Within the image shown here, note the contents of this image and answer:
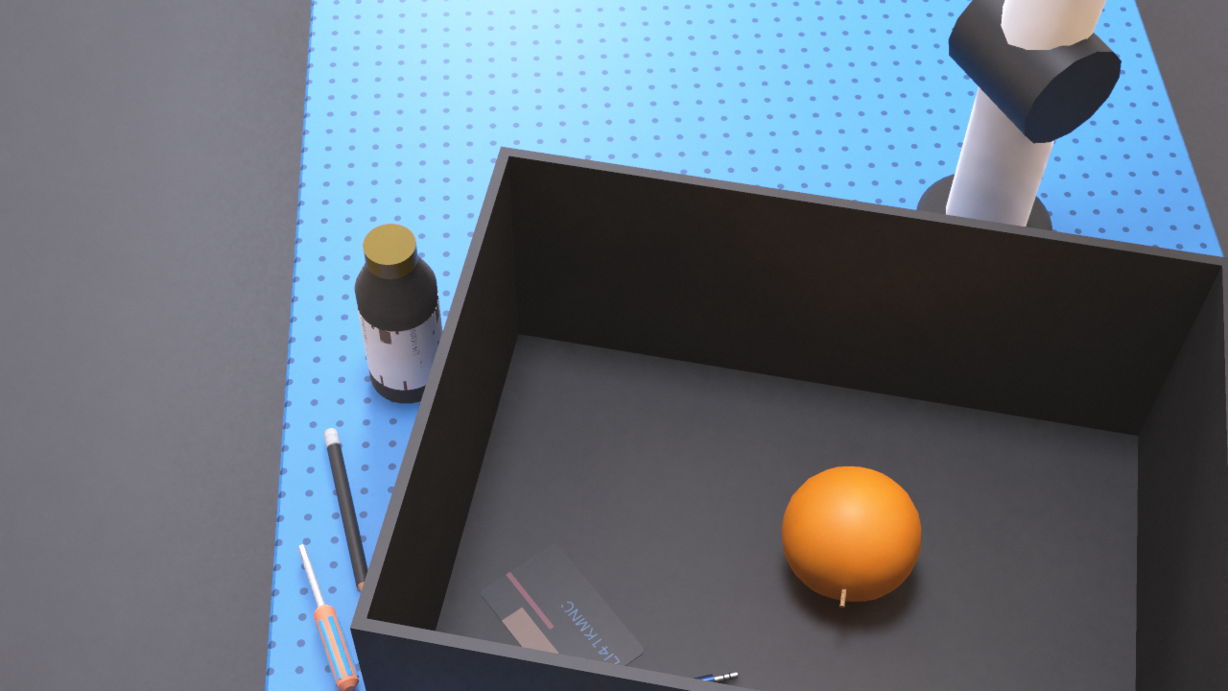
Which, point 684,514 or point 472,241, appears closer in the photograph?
point 472,241

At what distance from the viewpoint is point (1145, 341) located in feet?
3.121

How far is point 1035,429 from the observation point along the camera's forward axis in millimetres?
1026

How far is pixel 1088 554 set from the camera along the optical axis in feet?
3.202

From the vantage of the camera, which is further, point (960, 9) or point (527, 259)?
point (960, 9)

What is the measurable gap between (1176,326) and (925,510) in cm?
17.8

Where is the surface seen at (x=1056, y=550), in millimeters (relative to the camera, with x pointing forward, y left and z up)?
(977, -258, -119)

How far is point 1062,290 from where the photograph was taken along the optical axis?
0.930 metres

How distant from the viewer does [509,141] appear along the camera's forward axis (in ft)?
3.817

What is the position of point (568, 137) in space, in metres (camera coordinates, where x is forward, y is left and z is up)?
(1.166, 0.032, 0.145)

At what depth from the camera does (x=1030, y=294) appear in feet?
3.075

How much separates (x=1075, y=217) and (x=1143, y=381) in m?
0.184

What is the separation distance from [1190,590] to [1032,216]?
1.035ft

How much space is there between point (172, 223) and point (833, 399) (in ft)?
3.775

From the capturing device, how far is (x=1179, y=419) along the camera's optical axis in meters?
0.927

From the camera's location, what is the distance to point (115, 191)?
199.4 centimetres

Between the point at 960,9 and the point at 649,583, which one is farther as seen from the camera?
the point at 960,9
